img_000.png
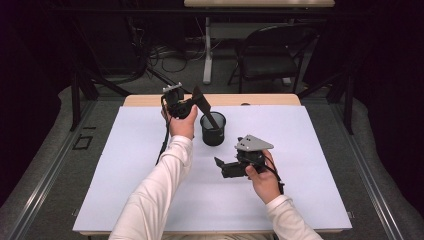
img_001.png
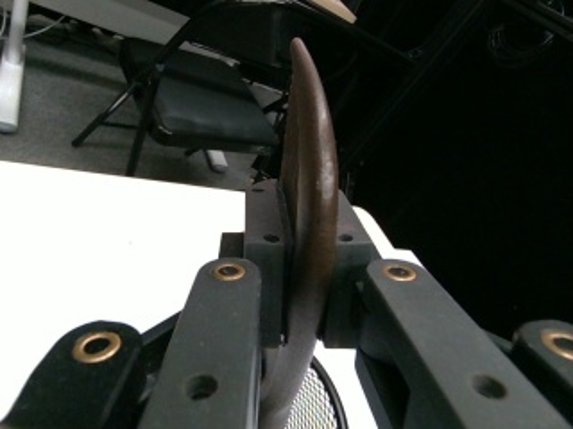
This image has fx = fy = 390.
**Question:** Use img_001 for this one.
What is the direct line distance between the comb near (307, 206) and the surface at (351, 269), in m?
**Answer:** 0.018 metres.

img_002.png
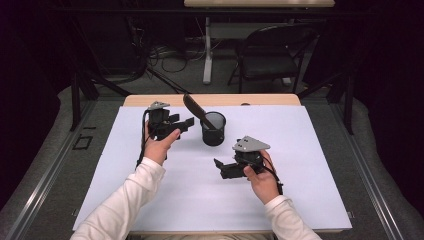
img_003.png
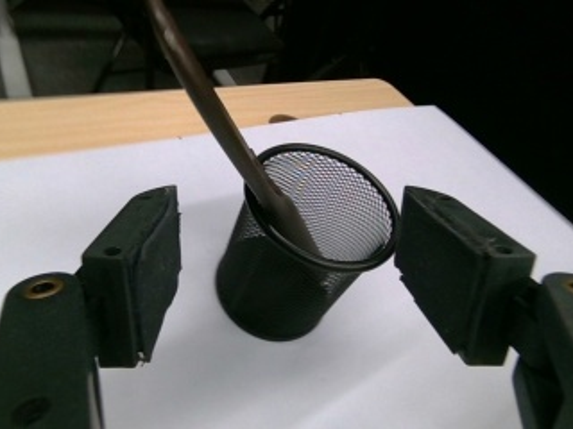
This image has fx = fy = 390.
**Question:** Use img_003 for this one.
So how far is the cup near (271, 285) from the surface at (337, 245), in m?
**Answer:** 0.067 metres.

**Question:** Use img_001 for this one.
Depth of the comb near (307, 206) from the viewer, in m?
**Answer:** 0.079 metres.

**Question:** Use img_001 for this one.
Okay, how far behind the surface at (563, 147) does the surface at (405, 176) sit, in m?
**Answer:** 0.323 metres.

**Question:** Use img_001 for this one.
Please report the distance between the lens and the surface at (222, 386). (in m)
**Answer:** 0.049 metres.

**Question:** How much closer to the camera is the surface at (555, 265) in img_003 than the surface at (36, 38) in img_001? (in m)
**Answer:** 1.104 metres.

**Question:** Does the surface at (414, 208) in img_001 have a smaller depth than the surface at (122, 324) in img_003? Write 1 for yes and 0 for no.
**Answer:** 0

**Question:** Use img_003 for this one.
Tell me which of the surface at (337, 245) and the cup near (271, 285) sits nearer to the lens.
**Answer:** The cup near (271, 285).

